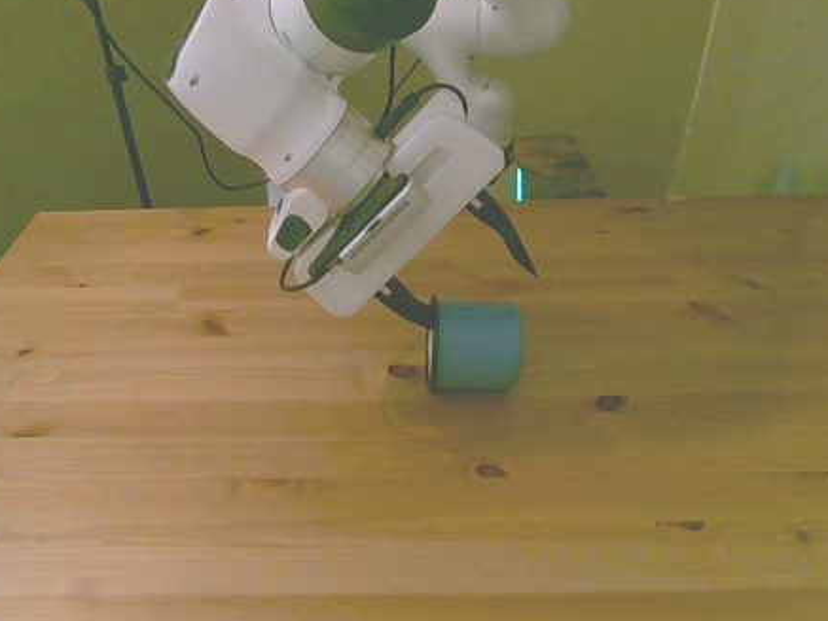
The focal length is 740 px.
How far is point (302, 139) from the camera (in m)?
0.549
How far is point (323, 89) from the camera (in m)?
0.566
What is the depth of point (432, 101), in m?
0.578
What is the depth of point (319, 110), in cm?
55.3
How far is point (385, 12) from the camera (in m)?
0.504
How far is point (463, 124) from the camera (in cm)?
57.3
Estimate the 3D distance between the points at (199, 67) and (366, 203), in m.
0.161
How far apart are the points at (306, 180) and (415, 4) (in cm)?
15.0
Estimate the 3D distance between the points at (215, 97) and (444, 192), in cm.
19.3
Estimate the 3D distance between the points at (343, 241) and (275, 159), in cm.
9.5
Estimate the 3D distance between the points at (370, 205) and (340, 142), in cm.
5.8
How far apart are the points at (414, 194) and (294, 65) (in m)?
0.137
